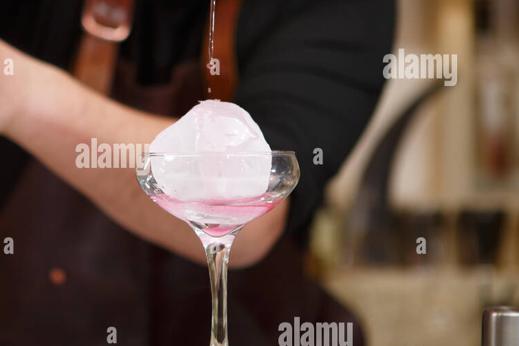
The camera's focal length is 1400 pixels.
**Can you tell whether the large ice sphere at x=214, y=166 is broader than 5.6 inches? Write 1 for yes and 0 for no.**
0

**Any idea how far the large ice sphere at x=214, y=166 is from the coupe cocktail glass at x=217, y=226?**
about 1.9 inches

**Which is closer to where the photo was taken from, the large ice sphere at x=214, y=166 or the brown leather apron at x=120, y=267?**
the large ice sphere

